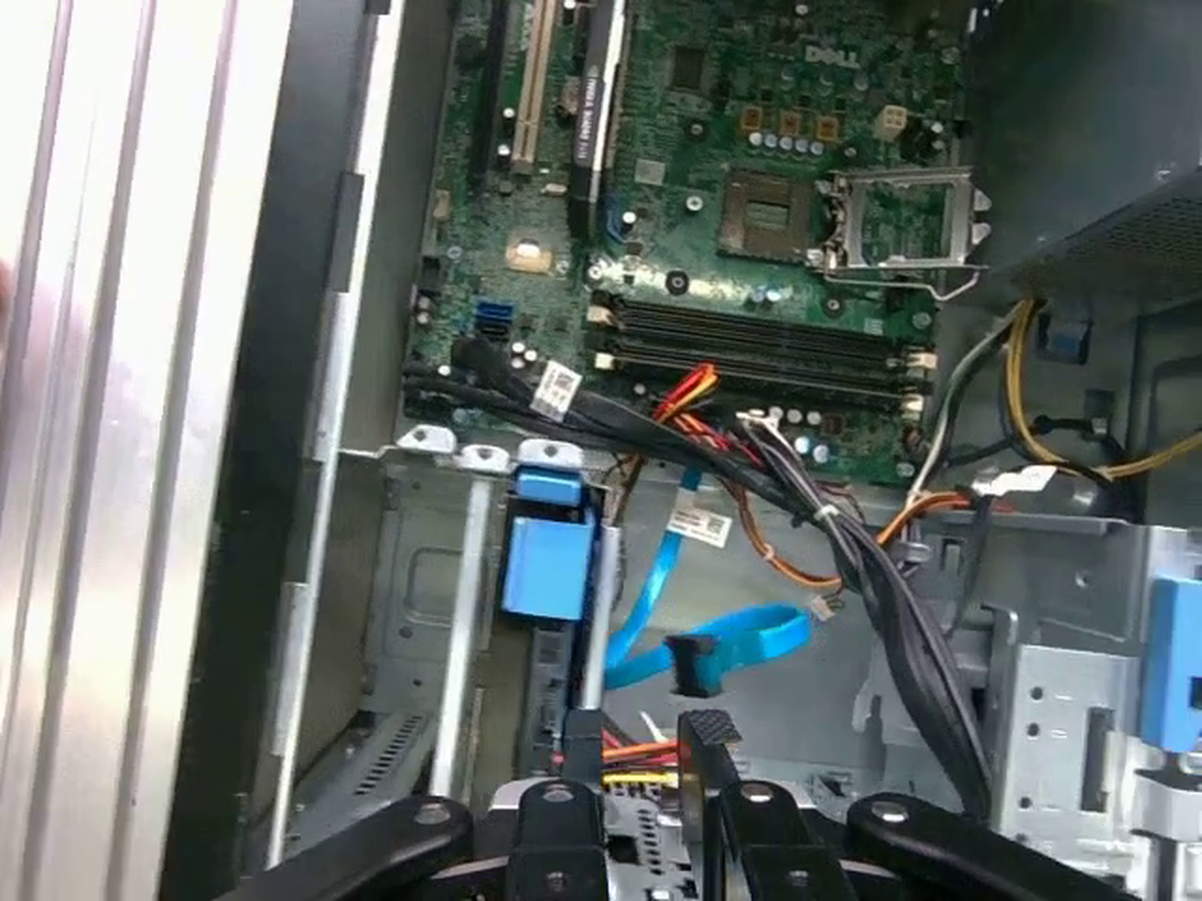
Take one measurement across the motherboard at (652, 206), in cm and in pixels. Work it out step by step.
Physical span: about 24.2 cm
Edge pixels: (437, 172), (962, 256)
Span in pixels = sqrt((962 - 437)^2 + (256 - 172)^2) = 532 px
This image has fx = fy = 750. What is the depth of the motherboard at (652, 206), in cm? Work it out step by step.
Distance = focal length * physical span / span in pixels = 750 * 24.2 / 532 = 34.1 cm
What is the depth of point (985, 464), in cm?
36.0
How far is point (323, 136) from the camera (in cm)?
19.0
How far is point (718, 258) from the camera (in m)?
0.352
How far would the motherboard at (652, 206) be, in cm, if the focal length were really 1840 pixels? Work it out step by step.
Distance = focal length * physical span / span in pixels = 1840 * 24.2 / 532 = 83.7 cm
